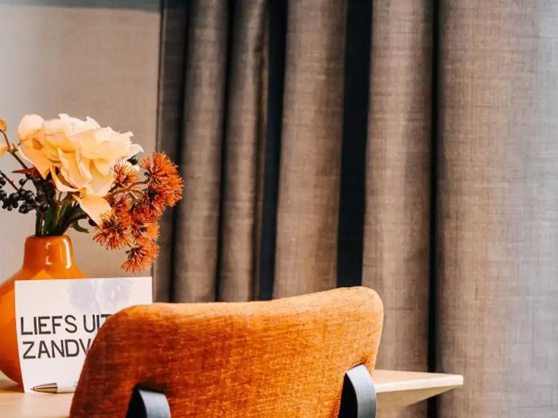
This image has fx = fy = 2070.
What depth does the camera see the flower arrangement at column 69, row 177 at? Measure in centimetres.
232.4 cm.
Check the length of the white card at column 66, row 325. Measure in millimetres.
173 mm.
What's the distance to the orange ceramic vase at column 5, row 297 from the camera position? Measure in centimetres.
237.0 cm.
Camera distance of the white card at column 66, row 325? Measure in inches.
91.5 in.
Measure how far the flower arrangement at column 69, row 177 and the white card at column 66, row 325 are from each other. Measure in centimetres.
16.7 cm.
